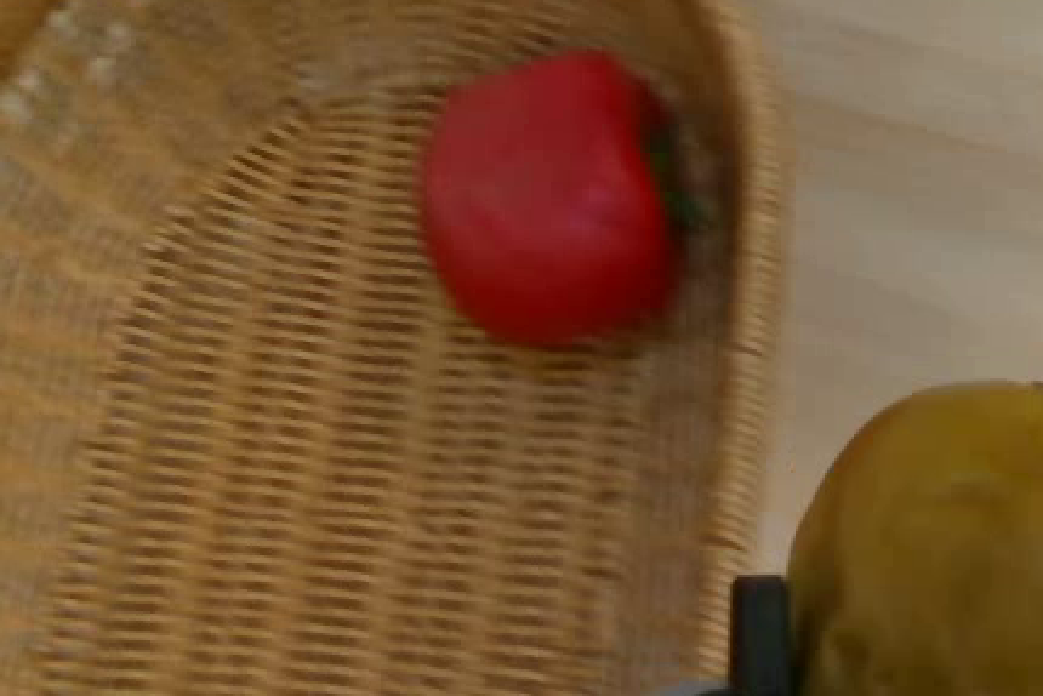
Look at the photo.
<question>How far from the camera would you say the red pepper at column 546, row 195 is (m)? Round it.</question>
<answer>0.35m</answer>
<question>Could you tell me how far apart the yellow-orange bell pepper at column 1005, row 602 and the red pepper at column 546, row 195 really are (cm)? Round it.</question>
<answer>22cm</answer>
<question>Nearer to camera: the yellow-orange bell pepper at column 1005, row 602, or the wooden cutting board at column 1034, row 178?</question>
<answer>the yellow-orange bell pepper</answer>
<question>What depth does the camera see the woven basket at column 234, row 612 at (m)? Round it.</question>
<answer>0.41m</answer>
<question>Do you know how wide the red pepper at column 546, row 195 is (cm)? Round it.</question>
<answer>7cm</answer>
